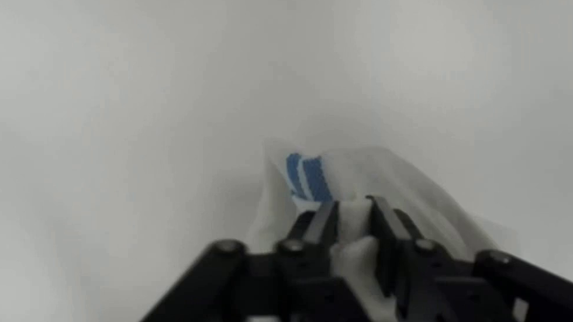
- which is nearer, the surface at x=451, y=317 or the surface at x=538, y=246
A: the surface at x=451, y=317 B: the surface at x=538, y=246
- A
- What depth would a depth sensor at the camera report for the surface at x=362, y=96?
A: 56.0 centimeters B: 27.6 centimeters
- B
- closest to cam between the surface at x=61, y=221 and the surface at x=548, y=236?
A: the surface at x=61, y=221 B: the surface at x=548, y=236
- A
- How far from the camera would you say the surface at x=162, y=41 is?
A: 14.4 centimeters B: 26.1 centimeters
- B
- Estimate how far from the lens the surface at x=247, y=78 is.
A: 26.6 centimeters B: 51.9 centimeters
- A
